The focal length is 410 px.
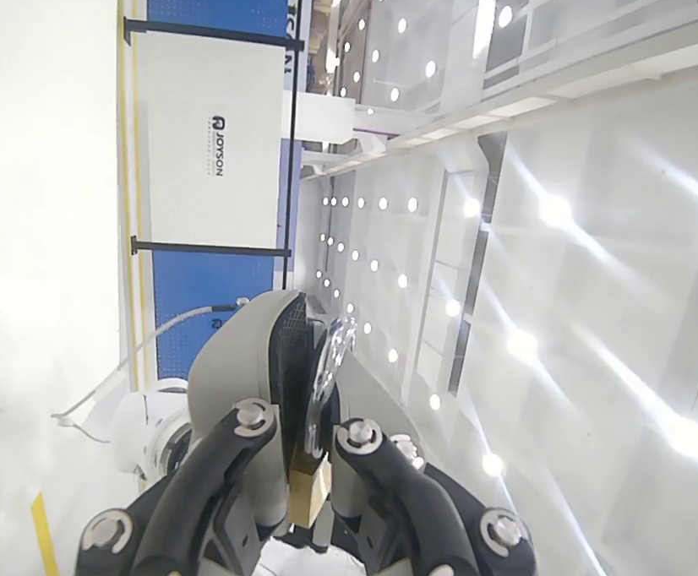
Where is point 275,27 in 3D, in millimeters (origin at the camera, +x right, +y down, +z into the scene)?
(-435, -1542, 2493)

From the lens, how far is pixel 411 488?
0.249 feet

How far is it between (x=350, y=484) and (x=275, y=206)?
2664 millimetres

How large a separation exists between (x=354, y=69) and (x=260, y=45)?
188.37 inches

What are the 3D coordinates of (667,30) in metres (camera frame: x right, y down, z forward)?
(2.193, -1.775, 2.939)

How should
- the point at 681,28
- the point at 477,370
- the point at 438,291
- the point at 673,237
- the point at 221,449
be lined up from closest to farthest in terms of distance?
the point at 221,449
the point at 681,28
the point at 673,237
the point at 477,370
the point at 438,291

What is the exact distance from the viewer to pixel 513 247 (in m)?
4.522

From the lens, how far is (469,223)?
16.610 ft

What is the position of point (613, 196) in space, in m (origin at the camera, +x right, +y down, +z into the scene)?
(2.249, -0.774, 3.631)

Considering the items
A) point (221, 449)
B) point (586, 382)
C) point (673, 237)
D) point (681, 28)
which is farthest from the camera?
point (586, 382)

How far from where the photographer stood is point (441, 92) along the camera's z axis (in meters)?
5.177

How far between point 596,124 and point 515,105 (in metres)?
0.748

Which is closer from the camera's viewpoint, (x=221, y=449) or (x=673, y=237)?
(x=221, y=449)

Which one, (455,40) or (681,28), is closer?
(681,28)

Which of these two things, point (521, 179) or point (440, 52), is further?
point (440, 52)

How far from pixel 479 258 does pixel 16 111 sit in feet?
16.439

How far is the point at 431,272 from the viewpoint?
558.2cm

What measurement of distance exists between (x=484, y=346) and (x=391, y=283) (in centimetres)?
201.2

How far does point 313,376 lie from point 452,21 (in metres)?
5.892

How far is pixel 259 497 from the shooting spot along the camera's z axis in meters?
0.088

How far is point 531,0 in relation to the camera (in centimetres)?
403.7

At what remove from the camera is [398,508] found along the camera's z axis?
0.243 feet

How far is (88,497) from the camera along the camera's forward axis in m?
2.184
